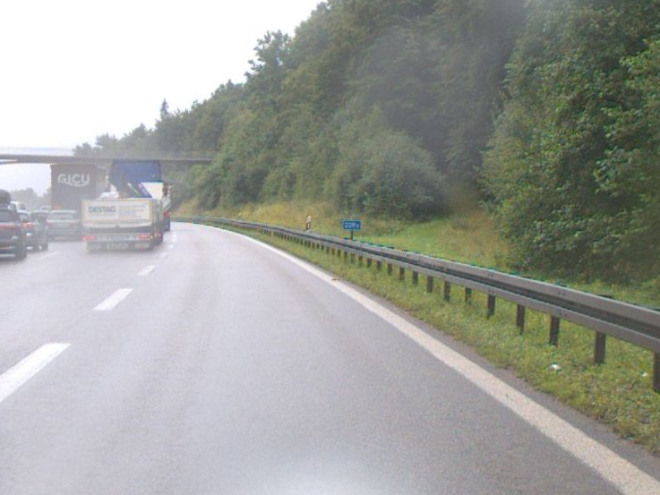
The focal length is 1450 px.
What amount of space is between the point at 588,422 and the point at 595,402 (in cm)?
74

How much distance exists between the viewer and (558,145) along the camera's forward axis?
33603mm

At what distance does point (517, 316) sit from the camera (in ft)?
64.9

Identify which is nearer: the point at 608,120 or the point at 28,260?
the point at 608,120

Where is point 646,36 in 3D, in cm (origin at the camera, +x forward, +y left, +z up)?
(3323, -723, 462)

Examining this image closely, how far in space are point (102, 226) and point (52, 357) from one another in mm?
38917

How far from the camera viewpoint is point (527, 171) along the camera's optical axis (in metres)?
36.3

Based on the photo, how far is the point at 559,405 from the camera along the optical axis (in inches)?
460

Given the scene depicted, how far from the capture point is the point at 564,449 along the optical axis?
9427mm

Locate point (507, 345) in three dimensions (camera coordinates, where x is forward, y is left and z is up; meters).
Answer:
(15.64, -1.91, -1.00)

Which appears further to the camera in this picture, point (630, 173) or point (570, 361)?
point (630, 173)

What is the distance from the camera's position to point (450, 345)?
16.8 m

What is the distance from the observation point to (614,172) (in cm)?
2794

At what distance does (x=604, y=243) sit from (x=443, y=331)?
1665cm

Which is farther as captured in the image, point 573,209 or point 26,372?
point 573,209

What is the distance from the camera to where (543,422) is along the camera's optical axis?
35.4ft

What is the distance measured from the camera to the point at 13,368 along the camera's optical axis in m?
14.1

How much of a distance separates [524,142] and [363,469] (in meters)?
32.6

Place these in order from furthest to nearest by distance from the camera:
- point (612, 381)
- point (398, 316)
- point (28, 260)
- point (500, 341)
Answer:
1. point (28, 260)
2. point (398, 316)
3. point (500, 341)
4. point (612, 381)

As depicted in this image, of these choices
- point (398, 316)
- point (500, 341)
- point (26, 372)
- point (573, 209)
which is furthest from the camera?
point (573, 209)

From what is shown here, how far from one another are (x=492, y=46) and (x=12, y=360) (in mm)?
57997

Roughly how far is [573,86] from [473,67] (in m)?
39.9

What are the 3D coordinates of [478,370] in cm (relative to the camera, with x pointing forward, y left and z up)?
(1425, -145, -114)
